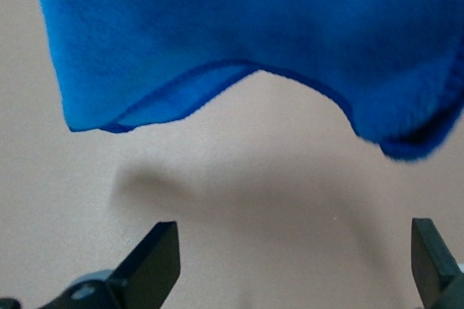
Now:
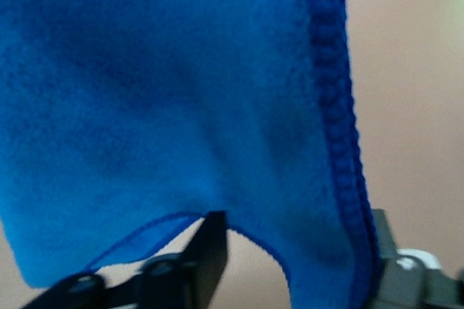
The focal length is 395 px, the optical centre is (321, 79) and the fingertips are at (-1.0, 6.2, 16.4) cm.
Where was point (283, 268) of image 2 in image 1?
[340, 105]
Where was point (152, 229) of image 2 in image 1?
[191, 83]
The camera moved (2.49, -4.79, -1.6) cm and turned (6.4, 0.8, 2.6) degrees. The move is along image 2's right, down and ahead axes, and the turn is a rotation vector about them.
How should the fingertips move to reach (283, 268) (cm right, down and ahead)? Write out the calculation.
Same point in image 1: (340, 105)
Lens distortion: small
With the camera's turn undone = (340, 105) rotated by (-6.4, -0.8, -2.6) degrees = (337, 149)
Disparity in y = 149 - 268 = -119 px
Pixels from centre = 149 - 79 = 70 px
Depth = (focal length * move down - pixels from centre * move ahead) / disparity = (395 * (-4.79) - 70 * (-1.6)) / (-119) = (-1892.05 - (-112)) / (-119) = -1780.05 / (-119) = 15.0 cm
Right of the camera = (x - centre x) * depth / focal length = (283 - 321) * 15.0 / 395 = -1.4 cm
Down from the camera = (y - centre y) * depth / focal length = (268 - 79) * 15.0 / 395 = 7.2 cm
From the fingertips = (right, down, depth) - fingertips = (-1.4, 7.2, 15.0) - (-1.0, 6.2, 16.4) = (-0.4, 1.0, -1.4) cm
Between the fingers? yes
